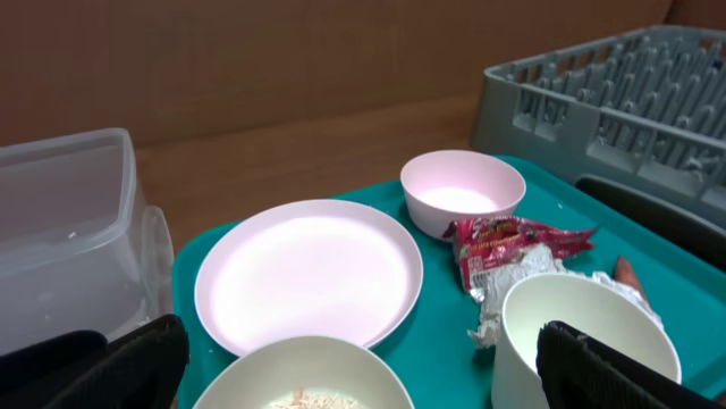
Query: From the camera's view, to sweep the smooth white cup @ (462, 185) away from the gripper, do you sweep to the right?
Result: yes
Query: Seen from the camera, would moving rightward make the gripper's sideways miss of the smooth white cup worse?
Result: no
